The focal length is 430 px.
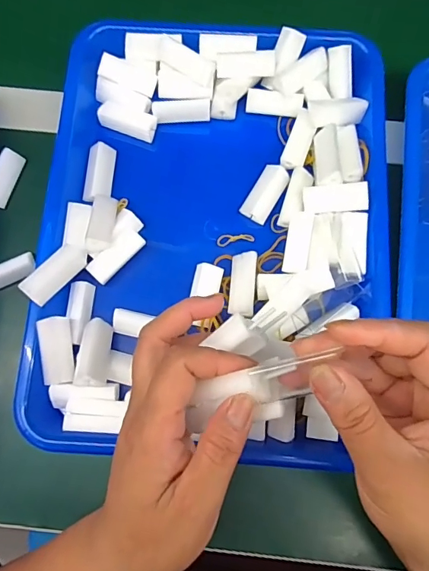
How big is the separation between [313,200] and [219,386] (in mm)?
173

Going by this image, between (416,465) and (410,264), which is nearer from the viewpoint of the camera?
(416,465)

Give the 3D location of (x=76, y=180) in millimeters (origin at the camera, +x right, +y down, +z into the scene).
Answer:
(-108, -82, 338)

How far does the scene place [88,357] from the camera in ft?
0.953

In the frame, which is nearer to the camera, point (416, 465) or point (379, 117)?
point (416, 465)

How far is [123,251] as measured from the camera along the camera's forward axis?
31.9 cm

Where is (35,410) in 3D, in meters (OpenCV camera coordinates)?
(-0.119, 0.083, 0.288)

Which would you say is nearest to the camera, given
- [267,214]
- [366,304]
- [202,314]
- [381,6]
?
[202,314]

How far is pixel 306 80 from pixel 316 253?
0.466 ft

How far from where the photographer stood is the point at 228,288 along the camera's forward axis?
12.70 inches

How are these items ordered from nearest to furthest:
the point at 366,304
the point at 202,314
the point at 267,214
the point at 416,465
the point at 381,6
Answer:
the point at 416,465
the point at 202,314
the point at 366,304
the point at 267,214
the point at 381,6

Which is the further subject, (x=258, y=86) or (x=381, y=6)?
(x=381, y=6)

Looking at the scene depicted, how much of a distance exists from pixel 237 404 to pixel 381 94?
0.900 ft

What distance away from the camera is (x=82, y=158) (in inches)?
13.54

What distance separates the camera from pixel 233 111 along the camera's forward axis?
13.97 inches

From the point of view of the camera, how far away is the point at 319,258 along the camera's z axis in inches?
12.42

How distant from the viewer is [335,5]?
3.073 ft

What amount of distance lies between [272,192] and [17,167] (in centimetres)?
20.6

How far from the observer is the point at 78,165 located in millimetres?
341

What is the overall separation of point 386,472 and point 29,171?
0.334 meters

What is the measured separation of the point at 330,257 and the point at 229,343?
0.432 ft

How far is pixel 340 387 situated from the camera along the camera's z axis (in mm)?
187

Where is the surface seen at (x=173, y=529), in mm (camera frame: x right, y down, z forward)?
(-18, 107, 191)
